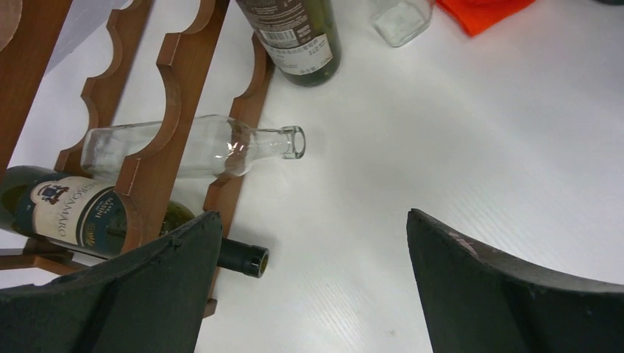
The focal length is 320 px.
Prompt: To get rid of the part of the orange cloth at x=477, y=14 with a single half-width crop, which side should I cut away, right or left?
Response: right

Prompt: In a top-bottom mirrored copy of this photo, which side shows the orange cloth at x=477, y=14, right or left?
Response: right

